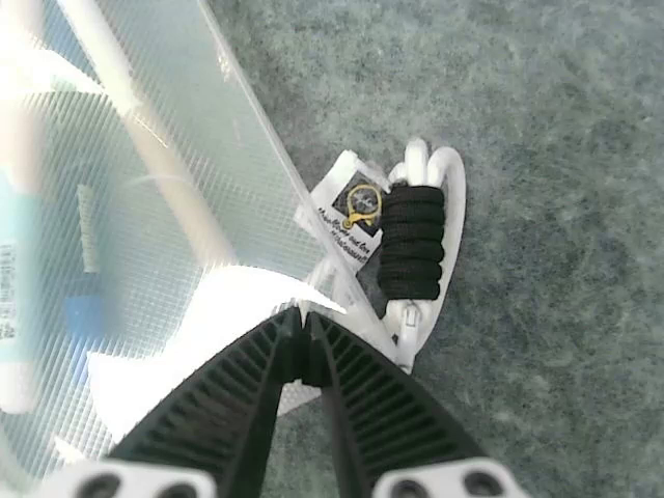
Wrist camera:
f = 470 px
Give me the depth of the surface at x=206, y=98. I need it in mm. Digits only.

148

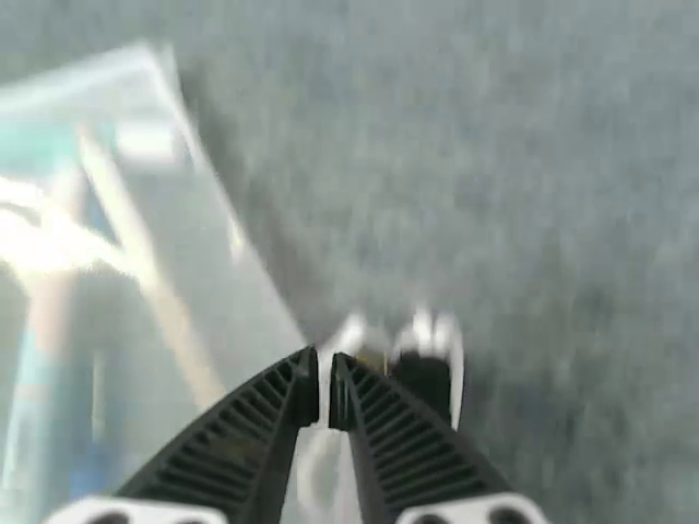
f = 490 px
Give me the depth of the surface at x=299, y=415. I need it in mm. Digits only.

115

